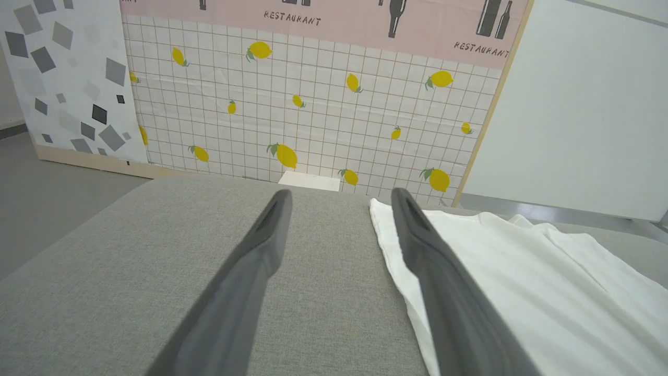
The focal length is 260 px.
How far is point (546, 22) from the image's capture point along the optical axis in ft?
2.82

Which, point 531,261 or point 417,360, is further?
point 531,261

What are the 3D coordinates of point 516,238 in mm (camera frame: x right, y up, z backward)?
(288, -94, -390)

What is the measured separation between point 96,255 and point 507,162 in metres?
1.32

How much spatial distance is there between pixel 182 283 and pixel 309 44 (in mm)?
768

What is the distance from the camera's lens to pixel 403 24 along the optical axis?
0.76 meters

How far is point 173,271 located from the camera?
0.910ft

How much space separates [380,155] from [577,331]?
2.453 ft

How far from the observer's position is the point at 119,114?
0.97 m

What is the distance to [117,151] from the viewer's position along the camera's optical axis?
1059mm

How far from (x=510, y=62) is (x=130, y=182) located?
1.51m

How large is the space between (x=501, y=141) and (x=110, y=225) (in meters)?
1.26

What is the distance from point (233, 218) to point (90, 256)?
16.5 cm

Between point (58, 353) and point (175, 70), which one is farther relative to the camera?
point (175, 70)

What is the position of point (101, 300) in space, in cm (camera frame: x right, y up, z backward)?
(-22.5, -11.9, -23.7)

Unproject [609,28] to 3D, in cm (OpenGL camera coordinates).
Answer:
(99.2, 53.8, -84.3)

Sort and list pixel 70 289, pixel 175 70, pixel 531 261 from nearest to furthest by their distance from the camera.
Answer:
pixel 70 289 < pixel 531 261 < pixel 175 70

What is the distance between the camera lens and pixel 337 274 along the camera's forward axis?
296 millimetres

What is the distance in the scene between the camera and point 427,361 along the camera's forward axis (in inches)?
8.60

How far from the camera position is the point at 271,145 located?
976 millimetres

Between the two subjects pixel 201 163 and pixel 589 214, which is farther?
pixel 589 214

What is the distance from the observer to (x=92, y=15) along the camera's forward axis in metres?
0.79

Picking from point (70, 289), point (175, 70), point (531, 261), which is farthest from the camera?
point (175, 70)
